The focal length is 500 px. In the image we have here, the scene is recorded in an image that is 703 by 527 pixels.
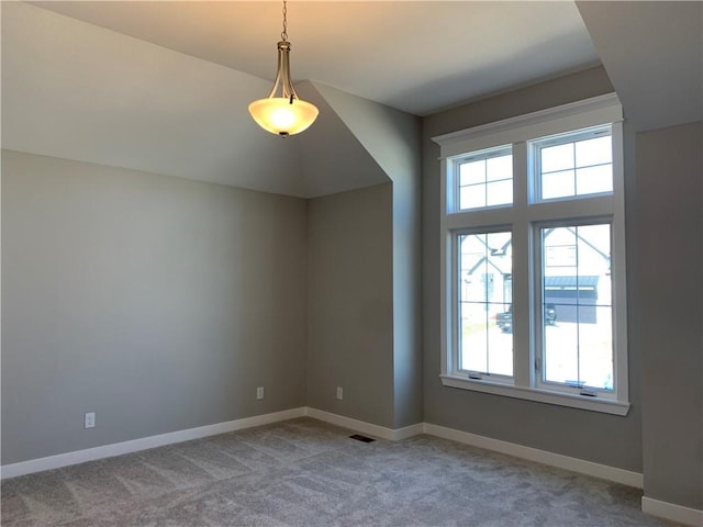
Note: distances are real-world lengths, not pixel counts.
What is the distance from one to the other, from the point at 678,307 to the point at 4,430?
15.1ft

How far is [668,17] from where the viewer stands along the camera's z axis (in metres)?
2.14

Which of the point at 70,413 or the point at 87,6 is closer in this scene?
the point at 87,6

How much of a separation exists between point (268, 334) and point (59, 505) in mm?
2434

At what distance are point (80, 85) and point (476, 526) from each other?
3845 mm

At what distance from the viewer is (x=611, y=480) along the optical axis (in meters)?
3.63

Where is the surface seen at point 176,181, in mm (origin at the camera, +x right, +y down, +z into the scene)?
(-1616, -755, 4648)

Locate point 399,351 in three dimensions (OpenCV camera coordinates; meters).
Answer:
(0.45, 0.83, 4.71)

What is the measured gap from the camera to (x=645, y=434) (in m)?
3.09

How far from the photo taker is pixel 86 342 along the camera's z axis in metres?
4.06

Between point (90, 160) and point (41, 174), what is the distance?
0.38m

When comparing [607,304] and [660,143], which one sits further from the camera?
[607,304]

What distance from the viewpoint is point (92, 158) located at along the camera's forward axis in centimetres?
410

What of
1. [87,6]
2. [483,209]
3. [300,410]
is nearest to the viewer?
[87,6]

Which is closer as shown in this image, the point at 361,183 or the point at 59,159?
the point at 59,159

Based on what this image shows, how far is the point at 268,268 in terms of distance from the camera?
17.4 ft

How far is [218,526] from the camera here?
294 cm

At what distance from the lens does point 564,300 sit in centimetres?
403

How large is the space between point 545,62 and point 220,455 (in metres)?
4.02

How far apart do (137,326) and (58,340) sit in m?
0.62

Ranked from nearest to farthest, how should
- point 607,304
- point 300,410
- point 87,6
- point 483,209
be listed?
point 87,6
point 607,304
point 483,209
point 300,410

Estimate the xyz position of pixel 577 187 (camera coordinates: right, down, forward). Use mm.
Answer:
(1777, -601, 3967)

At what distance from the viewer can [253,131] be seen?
14.8ft
